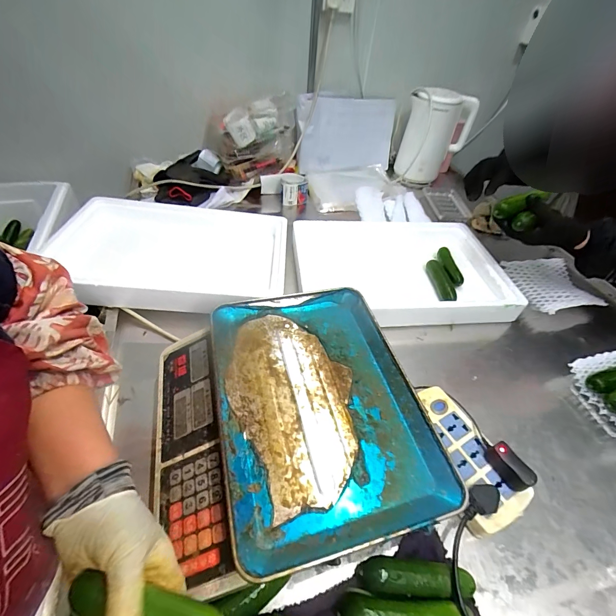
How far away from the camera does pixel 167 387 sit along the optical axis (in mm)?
449

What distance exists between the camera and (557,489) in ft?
1.425

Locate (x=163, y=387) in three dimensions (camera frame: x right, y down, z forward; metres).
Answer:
(-0.208, 0.115, 0.453)

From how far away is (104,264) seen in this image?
0.800 m

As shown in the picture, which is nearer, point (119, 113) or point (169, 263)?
point (169, 263)

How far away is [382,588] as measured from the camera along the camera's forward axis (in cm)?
33.1

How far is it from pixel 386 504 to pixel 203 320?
1.377 ft

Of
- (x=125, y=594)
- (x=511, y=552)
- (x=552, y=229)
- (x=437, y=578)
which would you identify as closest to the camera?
(x=125, y=594)

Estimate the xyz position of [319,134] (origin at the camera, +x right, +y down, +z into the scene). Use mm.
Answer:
(35, -526, 949)

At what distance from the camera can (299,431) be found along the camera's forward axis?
0.365 m

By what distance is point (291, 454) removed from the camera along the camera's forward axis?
1.140 ft

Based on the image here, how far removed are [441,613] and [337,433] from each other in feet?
0.645

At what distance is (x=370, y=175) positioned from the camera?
3.324ft

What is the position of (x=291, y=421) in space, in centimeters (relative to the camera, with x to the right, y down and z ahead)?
(-1.9, 13.5, 37.2)

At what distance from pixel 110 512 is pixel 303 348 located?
268mm

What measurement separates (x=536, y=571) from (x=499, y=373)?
0.279 meters

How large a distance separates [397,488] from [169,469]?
26.4cm

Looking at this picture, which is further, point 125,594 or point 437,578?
point 437,578

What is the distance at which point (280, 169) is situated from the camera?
3.005 ft

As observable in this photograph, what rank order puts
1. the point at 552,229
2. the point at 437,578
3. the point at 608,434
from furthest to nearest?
the point at 552,229, the point at 608,434, the point at 437,578

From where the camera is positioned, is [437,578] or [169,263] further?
[169,263]

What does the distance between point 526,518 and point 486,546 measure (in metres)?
0.068

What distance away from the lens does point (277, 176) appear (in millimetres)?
866
